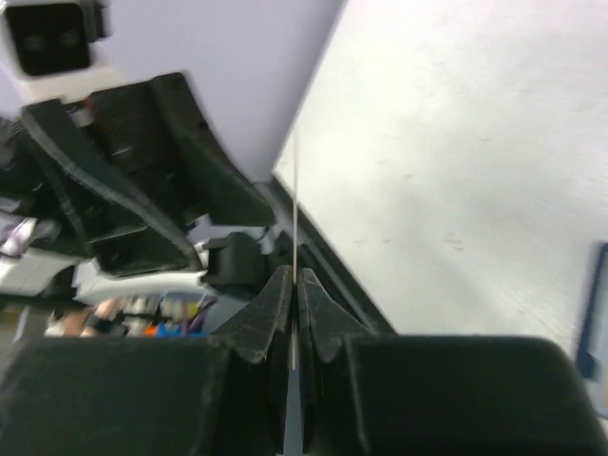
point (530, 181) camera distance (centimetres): 31.1
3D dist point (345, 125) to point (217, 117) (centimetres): 27.8
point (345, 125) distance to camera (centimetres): 56.0
